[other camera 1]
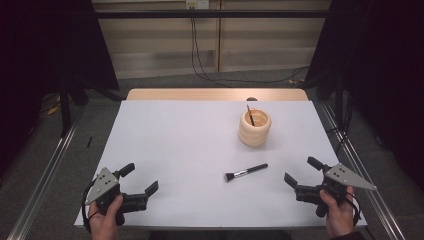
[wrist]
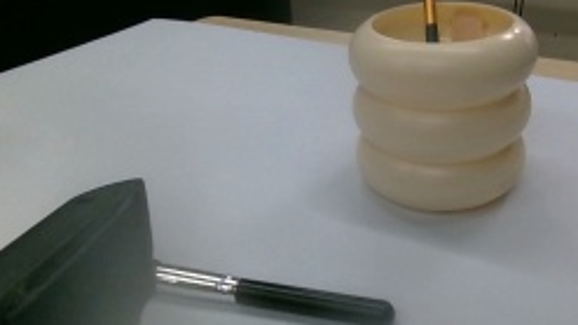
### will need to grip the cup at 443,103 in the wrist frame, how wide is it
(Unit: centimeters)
9.5 cm

